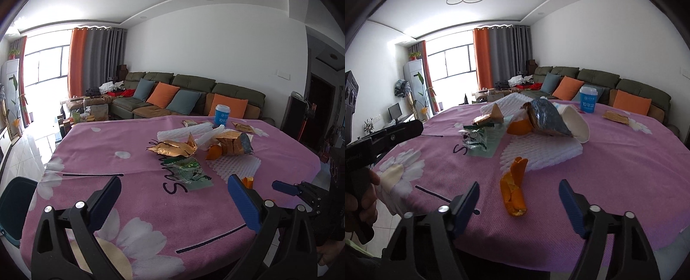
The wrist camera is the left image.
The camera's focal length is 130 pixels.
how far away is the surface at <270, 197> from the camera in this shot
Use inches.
It's about 7.2 in away.
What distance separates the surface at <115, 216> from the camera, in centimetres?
Depth: 13.7 cm.
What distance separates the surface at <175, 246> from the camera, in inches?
Approximately 4.5 in.
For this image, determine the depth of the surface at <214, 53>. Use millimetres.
It's 1621 mm away.
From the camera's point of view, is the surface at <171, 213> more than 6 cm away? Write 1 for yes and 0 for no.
1
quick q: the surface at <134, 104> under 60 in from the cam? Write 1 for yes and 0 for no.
0
